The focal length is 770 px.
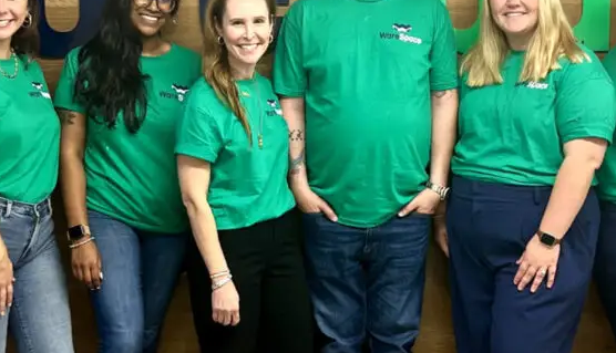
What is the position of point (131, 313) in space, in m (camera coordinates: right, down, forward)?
(-0.49, 0.38, 2.26)

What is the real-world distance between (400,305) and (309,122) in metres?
0.62

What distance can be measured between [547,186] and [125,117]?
3.94 feet

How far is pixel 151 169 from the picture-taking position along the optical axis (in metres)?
2.26

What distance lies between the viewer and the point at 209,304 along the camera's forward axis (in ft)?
6.95

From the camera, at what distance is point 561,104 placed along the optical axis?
204cm

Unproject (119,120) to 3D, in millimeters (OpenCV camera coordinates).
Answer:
(-531, -163, 2228)

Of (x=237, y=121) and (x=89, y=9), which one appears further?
(x=89, y=9)

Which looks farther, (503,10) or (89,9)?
(89,9)

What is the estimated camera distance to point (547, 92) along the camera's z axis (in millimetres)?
2050

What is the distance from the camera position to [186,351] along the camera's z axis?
2.72 meters

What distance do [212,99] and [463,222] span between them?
79 cm

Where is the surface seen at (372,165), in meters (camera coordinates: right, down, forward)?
(0.19, -0.03, 2.24)

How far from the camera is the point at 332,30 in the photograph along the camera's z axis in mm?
2244

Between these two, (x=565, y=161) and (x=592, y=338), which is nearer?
(x=565, y=161)

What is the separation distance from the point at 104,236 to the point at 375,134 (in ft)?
2.71

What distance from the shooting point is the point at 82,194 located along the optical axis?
89.9 inches

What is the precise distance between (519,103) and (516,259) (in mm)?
436

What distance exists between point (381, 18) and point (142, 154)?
798 mm

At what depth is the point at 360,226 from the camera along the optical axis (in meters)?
2.29

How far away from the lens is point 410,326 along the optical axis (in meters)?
2.37
